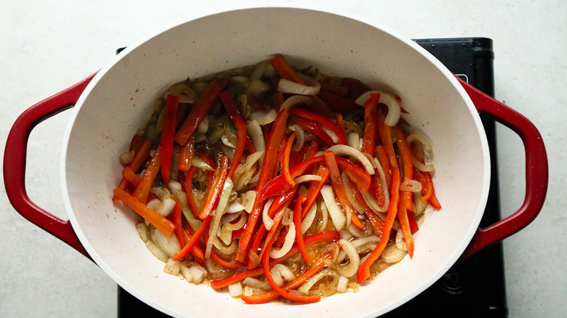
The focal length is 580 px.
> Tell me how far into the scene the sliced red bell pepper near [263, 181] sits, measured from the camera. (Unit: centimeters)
43.1cm
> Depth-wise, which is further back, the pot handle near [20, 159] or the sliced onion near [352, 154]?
the sliced onion
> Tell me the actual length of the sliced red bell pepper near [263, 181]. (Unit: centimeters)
11.8cm
